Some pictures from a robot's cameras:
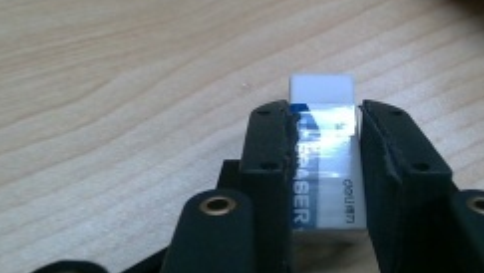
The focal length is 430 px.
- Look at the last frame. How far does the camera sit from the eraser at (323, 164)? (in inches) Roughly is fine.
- 4 in.
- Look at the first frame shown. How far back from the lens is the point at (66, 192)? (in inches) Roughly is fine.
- 5 in.
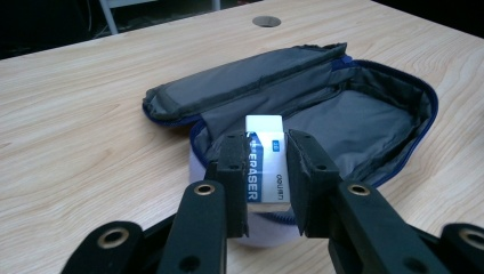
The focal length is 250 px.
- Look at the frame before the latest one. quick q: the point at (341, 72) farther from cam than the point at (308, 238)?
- Yes.
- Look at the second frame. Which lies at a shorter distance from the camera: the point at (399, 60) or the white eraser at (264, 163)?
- The white eraser at (264, 163).
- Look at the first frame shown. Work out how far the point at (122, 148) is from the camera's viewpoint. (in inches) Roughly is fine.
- 5 in.
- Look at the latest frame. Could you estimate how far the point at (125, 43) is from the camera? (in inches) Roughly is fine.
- 14 in.
